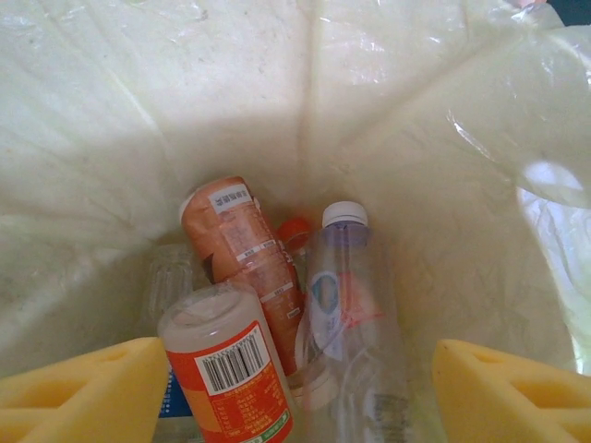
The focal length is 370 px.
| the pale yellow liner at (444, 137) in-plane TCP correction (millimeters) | 61 right; 37 up |
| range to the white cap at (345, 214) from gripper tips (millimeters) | 153 |
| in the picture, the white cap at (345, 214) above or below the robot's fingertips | above |
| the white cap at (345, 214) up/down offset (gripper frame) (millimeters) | 28 down |
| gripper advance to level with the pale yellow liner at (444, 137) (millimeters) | 84 |
